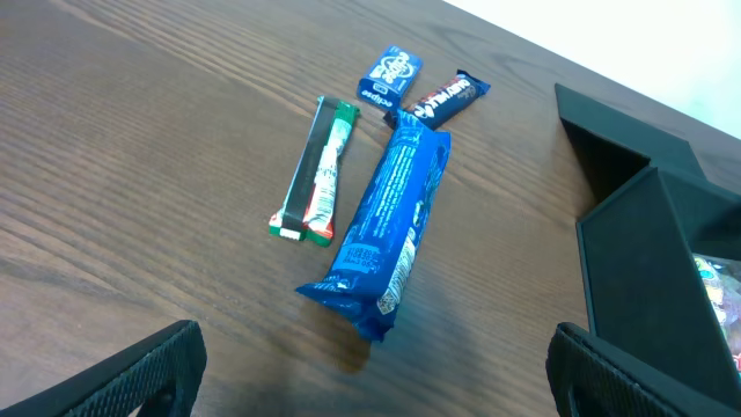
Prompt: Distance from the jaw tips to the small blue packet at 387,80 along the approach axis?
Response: 280 mm

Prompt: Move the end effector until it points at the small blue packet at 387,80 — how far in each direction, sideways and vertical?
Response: 12 mm right, then 28 mm up

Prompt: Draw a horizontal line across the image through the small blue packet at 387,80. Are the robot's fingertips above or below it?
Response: below

